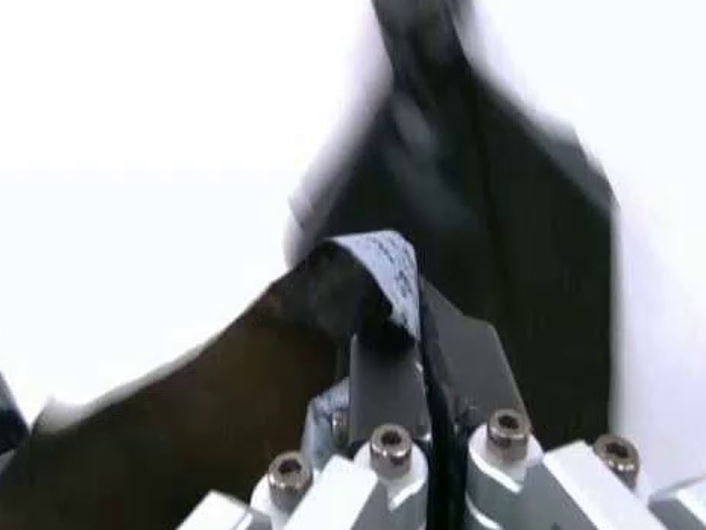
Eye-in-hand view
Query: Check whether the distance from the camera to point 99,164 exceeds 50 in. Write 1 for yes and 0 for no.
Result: 0
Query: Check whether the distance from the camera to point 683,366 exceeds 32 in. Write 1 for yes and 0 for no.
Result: 0
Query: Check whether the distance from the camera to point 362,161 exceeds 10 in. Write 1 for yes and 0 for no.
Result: 1
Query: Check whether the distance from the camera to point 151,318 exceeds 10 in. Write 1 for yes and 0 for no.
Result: 1
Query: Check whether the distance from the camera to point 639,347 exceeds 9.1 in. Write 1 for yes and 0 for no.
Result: 1
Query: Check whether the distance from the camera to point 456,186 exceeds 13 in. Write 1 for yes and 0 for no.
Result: 1
